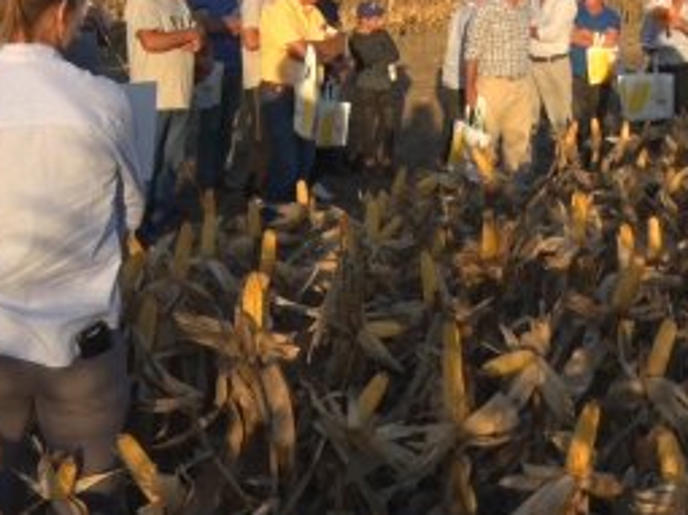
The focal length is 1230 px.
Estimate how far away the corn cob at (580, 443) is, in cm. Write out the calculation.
Edges: (591, 400), (579, 484)
Actual size ~ 18.6 cm
Size in pixels = sqrt((591 - 579)**2 + (484 - 400)**2) = 85 px
Depth = focal length * actual size / size in pixels = 1230 * 18.6 / 85 = 269.2 cm
